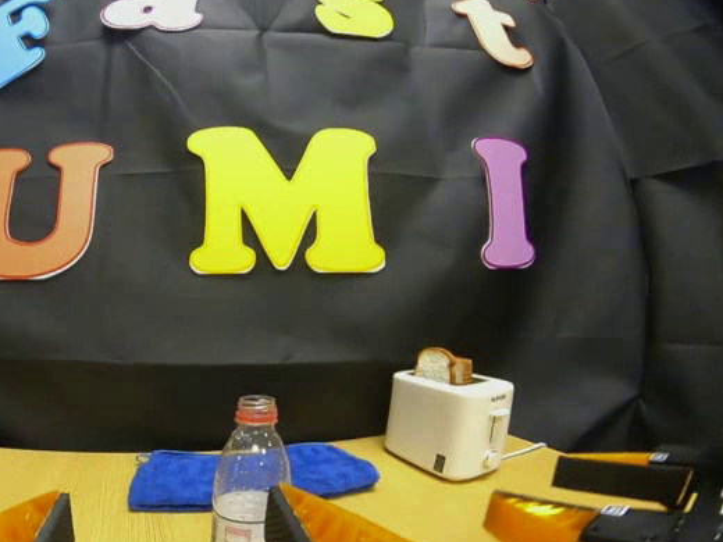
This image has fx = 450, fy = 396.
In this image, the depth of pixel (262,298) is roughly 65.8 cm.
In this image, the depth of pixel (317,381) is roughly 68.2 cm.
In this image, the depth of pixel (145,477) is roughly 44.4 cm.
